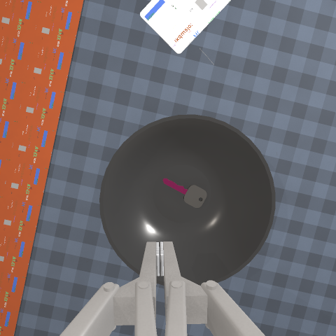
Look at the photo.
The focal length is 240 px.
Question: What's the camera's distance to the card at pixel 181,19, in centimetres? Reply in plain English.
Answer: The depth is 23.3 cm.

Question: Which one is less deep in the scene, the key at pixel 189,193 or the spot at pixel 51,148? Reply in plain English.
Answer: It looks like the key at pixel 189,193 is nearer.

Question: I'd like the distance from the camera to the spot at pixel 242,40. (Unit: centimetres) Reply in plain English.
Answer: Estimated at 23.8 cm.

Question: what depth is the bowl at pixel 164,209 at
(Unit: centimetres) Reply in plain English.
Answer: The camera is 24.2 cm from the bowl at pixel 164,209.

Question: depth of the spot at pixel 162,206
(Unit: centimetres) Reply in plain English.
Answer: 24.2 cm.

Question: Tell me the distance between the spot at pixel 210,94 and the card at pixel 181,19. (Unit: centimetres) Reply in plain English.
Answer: Estimated: 7.6 cm.

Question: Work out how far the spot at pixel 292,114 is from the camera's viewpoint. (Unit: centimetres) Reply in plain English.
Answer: Looks like 24.7 cm.

